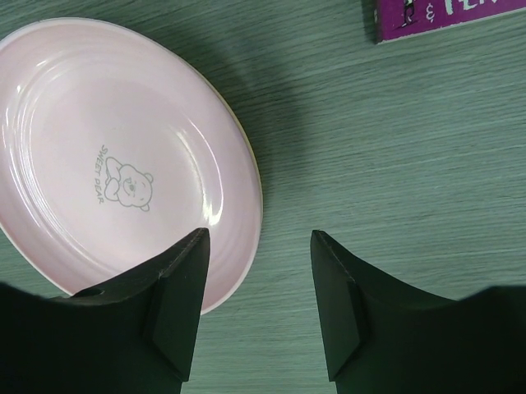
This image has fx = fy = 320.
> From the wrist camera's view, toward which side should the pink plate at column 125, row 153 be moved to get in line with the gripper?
right
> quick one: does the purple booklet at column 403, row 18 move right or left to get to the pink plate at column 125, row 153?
left
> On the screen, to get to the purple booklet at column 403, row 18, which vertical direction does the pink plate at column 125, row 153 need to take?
up
